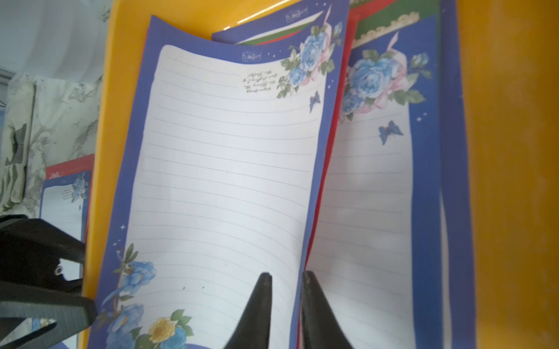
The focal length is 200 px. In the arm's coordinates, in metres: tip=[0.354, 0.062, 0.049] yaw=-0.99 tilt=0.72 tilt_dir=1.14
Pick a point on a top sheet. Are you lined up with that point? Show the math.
Top sheet: pixel (224, 169)
Where the gripper would land if lowered vertically: (300, 268)
Offset right in the image ≈ -0.055 m
Offset up in the image ≈ 0.059 m
Image right, in the arm's axes = (cos(yaw), sin(yaw)) = (cos(-0.99), sin(-0.99)) = (0.549, -0.836)
Image up, in the arm's axes = (-sin(yaw), cos(yaw)) = (0.836, 0.549)
Move = offset right × image right + offset up × image up = -0.055 × (0.549, -0.836) + 0.059 × (0.836, 0.549) = (0.019, 0.078) m
Goal = tip + move = (0.354, 0.062) + (0.019, 0.078) = (0.373, 0.140) m
Length of the move = √(0.019² + 0.078²) = 0.080 m
Lined up (within 0.02 m)? 0.080 ≥ 0.02, so no
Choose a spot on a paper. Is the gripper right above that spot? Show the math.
Paper: pixel (371, 187)
Where the gripper would land if lowered vertically: (300, 268)
Offset right in the image ≈ 0.043 m
Offset up in the image ≈ 0.045 m
Image right, in the arm's axes = (cos(yaw), sin(yaw)) = (cos(-0.99), sin(-0.99)) = (0.549, -0.836)
Image up, in the arm's axes = (-sin(yaw), cos(yaw)) = (0.836, 0.549)
Move = offset right × image right + offset up × image up = 0.043 × (0.549, -0.836) + 0.045 × (0.836, 0.549) = (0.061, -0.011) m
Goal = tip + move = (0.354, 0.062) + (0.061, -0.011) = (0.415, 0.051) m
Length of the move = √(0.061² + (-0.011)²) = 0.062 m
Lined up (within 0.02 m)? 0.062 ≥ 0.02, so no
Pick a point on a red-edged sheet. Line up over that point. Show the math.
Red-edged sheet: pixel (331, 145)
Where the gripper would land if lowered vertically: (300, 268)
Offset right in the image ≈ 0.022 m
Offset up in the image ≈ 0.068 m
Image right, in the arm's axes = (cos(yaw), sin(yaw)) = (cos(-0.99), sin(-0.99)) = (0.549, -0.836)
Image up, in the arm's axes = (-sin(yaw), cos(yaw)) = (0.836, 0.549)
Move = offset right × image right + offset up × image up = 0.022 × (0.549, -0.836) + 0.068 × (0.836, 0.549) = (0.069, 0.019) m
Goal = tip + move = (0.354, 0.062) + (0.069, 0.019) = (0.423, 0.081) m
Length of the move = √(0.069² + 0.019²) = 0.072 m
Lined up before moving (within 0.02 m)? 0.072 ≥ 0.02, so no
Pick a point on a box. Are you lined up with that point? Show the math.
Box: pixel (510, 150)
Where the gripper would land if lowered vertically: (300, 268)
Offset right in the image ≈ 0.098 m
Offset up in the image ≈ 0.059 m
Image right, in the arm's axes = (cos(yaw), sin(yaw)) = (cos(-0.99), sin(-0.99)) = (0.549, -0.836)
Image up, in the arm's axes = (-sin(yaw), cos(yaw)) = (0.836, 0.549)
Move = offset right × image right + offset up × image up = 0.098 × (0.549, -0.836) + 0.059 × (0.836, 0.549) = (0.103, -0.050) m
Goal = tip + move = (0.354, 0.062) + (0.103, -0.050) = (0.457, 0.012) m
Length of the move = √(0.103² + (-0.050)²) = 0.114 m
Lined up (within 0.02 m)? 0.114 ≥ 0.02, so no
